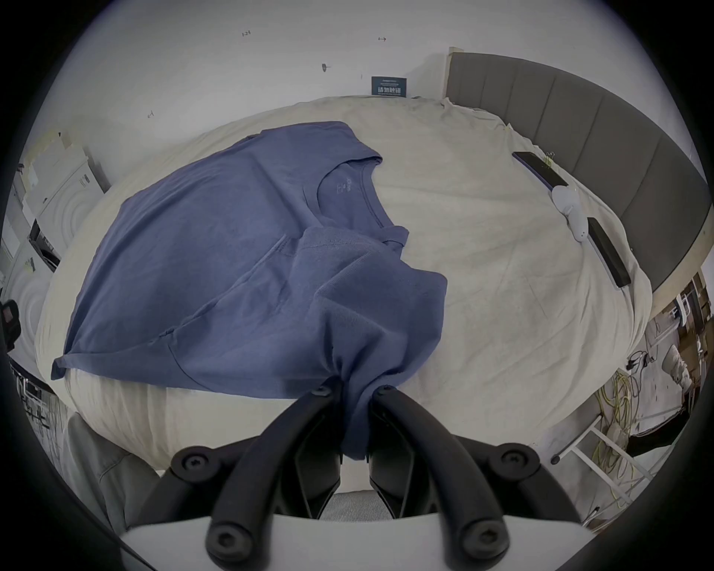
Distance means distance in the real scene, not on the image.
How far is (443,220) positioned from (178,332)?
291mm

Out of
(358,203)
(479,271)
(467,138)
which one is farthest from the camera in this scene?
(467,138)

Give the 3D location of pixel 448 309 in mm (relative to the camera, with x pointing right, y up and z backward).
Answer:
(76, -19, -165)

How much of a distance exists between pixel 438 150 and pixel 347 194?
0.224 m

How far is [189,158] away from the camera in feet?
1.312

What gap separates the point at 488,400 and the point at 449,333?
6.3cm

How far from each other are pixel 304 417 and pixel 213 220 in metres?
0.266

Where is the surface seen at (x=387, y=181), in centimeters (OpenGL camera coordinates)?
(4.0, 13.8, -25.6)

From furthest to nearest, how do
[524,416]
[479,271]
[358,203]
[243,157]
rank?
1. [243,157]
2. [358,203]
3. [479,271]
4. [524,416]

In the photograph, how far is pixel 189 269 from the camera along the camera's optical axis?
0.618 feet

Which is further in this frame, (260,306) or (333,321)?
(260,306)

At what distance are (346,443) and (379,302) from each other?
0.089m

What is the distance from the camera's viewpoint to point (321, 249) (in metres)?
0.160

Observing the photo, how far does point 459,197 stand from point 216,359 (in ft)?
1.034

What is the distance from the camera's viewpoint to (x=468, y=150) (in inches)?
12.69

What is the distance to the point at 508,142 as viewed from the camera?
1.196 ft

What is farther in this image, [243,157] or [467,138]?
[467,138]

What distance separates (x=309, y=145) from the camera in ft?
0.973

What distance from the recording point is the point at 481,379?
13.4cm

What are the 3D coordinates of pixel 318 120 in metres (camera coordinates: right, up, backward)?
(-0.102, 0.439, -0.442)

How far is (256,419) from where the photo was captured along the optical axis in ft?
0.413

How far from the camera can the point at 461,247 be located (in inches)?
7.78

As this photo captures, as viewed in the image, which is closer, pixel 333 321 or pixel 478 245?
pixel 333 321
